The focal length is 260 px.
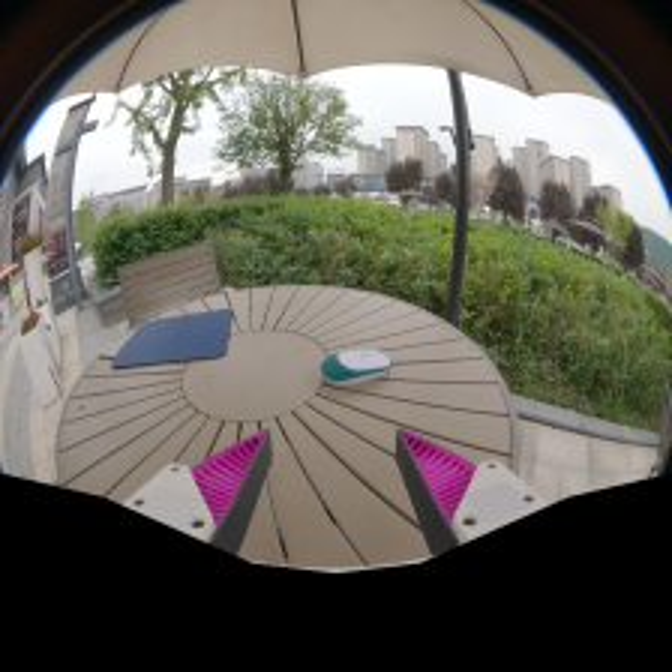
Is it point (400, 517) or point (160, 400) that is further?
point (160, 400)

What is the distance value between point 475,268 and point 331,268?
1086mm

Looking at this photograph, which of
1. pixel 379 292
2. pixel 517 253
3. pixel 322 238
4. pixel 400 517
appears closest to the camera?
pixel 400 517

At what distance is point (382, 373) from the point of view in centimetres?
37.0

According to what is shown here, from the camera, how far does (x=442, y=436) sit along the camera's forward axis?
273 millimetres

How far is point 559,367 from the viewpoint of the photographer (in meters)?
1.241

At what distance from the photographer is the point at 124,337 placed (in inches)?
18.17

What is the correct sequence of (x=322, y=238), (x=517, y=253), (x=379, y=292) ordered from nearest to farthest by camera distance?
(x=517, y=253) < (x=379, y=292) < (x=322, y=238)

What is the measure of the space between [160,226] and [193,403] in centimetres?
336.0

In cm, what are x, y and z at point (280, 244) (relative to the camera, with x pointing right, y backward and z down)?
(-54.7, -243.1, -88.7)

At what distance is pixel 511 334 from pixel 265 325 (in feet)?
5.071

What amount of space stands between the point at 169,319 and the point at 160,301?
51.1cm

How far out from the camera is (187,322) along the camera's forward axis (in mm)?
521

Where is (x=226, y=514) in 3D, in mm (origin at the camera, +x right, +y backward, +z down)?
(-38, -69, 63)

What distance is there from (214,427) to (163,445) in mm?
73

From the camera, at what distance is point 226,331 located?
19.10 inches

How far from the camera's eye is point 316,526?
0.602 ft

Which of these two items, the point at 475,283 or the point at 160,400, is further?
the point at 475,283

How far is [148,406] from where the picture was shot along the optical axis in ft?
0.968

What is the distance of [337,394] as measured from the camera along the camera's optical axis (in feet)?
1.126

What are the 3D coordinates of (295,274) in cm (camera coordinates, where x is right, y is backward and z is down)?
(-35.7, -223.9, -52.9)

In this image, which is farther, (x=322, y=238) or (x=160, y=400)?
(x=322, y=238)

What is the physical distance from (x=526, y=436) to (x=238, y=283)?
273.2 centimetres
